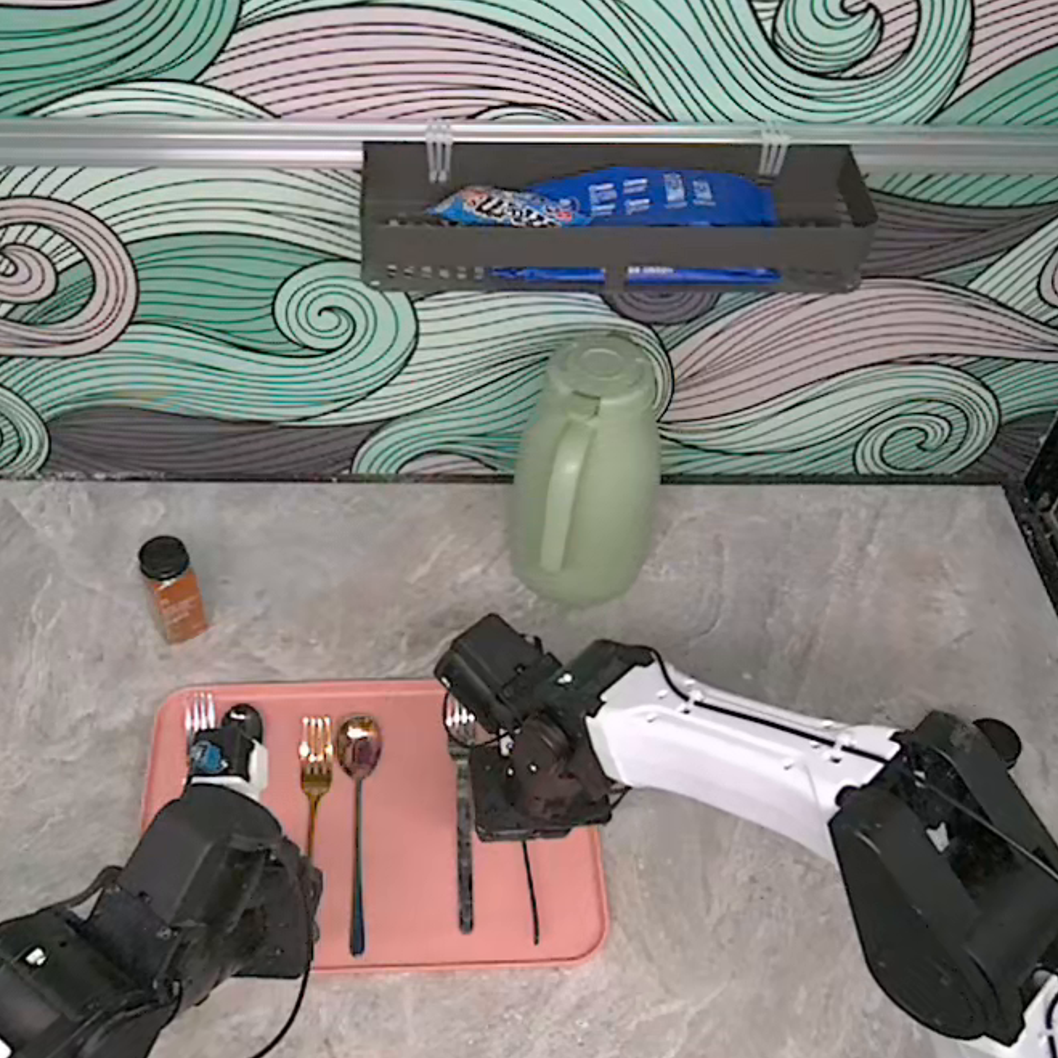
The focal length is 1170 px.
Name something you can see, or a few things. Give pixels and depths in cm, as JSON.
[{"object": "iridescent gold spoon", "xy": [360, 740], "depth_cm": 100.2}, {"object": "green plastic pitcher", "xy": [585, 490], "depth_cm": 98.1}, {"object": "orange spice jar", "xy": [182, 599], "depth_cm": 105.9}]
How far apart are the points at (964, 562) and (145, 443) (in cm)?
85.7
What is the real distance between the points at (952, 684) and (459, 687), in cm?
53.7
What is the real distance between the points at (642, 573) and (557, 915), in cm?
37.4
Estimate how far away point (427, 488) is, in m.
1.269
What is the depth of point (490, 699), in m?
0.767
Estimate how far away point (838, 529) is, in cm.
120.6
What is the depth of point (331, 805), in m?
0.983
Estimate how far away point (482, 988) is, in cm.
89.1
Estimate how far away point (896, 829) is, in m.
0.522
